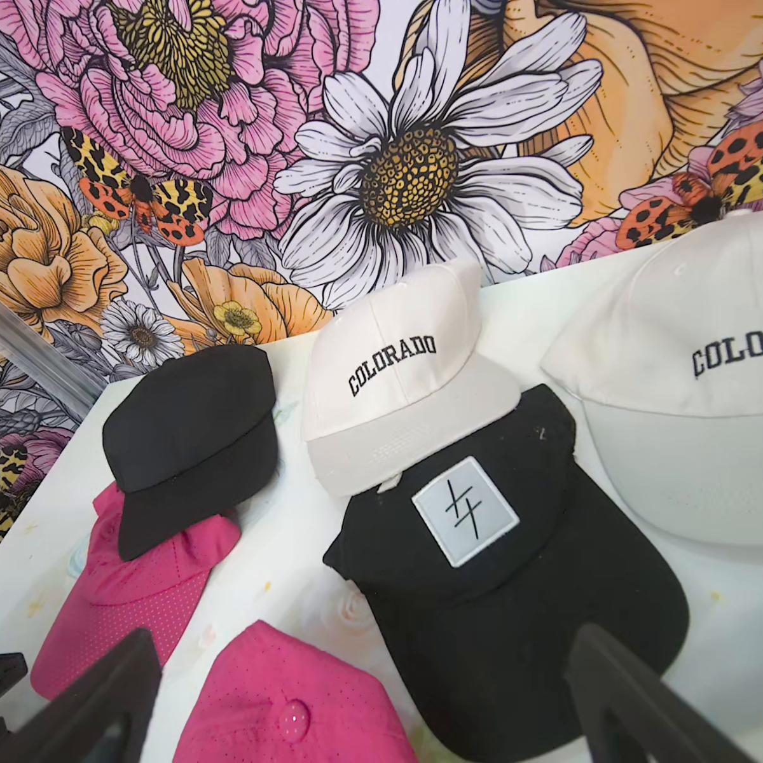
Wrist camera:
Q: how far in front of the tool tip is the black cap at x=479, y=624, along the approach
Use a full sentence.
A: Along where the gripper points, the separation between its tips and the black cap at x=479, y=624 is 10.7 centimetres.
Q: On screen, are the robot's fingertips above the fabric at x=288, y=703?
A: Yes.
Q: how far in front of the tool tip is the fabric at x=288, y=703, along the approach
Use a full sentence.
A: Along where the gripper points, the separation between its tips and the fabric at x=288, y=703 is 6.4 centimetres.
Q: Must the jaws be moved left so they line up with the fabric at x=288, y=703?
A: Yes.
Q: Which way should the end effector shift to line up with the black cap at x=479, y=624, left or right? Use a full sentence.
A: With respect to the fingers, the black cap at x=479, y=624 is located on the right.
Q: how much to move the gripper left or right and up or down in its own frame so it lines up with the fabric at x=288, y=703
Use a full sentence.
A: The sideways and vertical offset from the gripper's axis to the fabric at x=288, y=703 is 3.9 centimetres left and 13.4 centimetres down.
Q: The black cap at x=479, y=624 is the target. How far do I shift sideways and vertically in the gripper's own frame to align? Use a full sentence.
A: Aligning the claw with the black cap at x=479, y=624 in the tool frame takes 6.6 centimetres right and 13.4 centimetres down.
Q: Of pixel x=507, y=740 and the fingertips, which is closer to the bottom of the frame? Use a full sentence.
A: Pixel x=507, y=740 is nearer the bottom of the frame than the fingertips.
